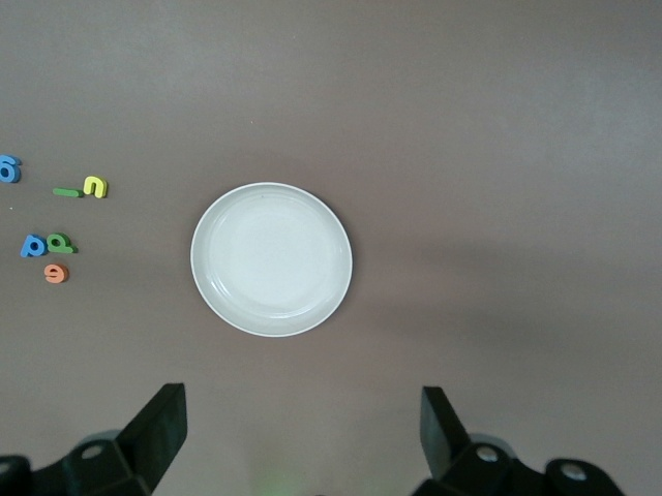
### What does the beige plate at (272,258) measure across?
20.0 cm

